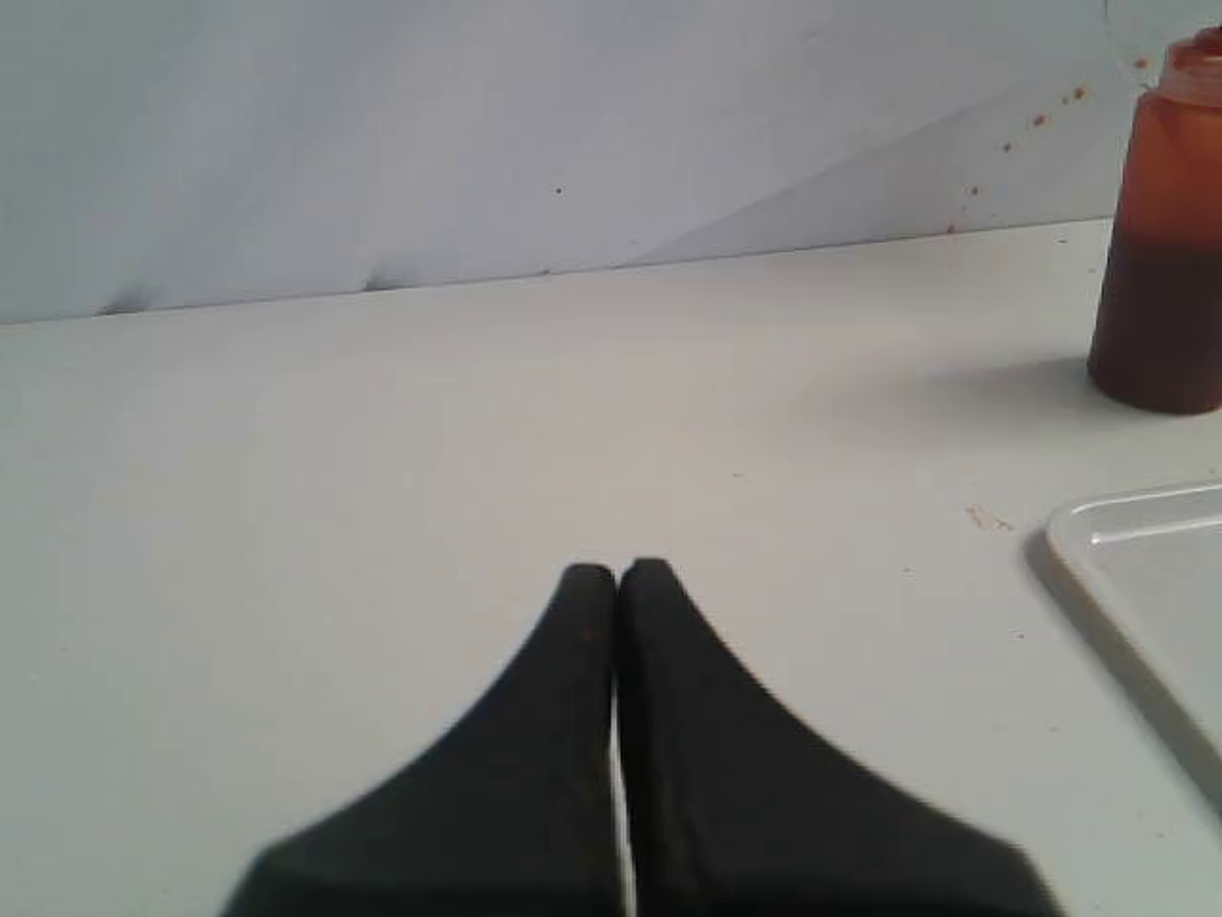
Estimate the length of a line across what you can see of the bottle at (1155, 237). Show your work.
Real span ≈ 15.2 cm
Edge pixels: (1155, 88), (1155, 411)
Span in pixels = 411 − 88 = 323 px
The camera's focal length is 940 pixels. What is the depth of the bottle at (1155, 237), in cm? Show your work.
Depth = focal length × real span / span in pixels = 940 × 15.2 / 323 = 44.2 cm
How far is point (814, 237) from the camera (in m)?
0.69
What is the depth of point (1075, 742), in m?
0.31
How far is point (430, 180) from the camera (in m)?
0.65
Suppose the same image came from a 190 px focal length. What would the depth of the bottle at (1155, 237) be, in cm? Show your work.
Depth = focal length × real span / span in pixels = 190 × 15.2 / 323 = 8.9 cm
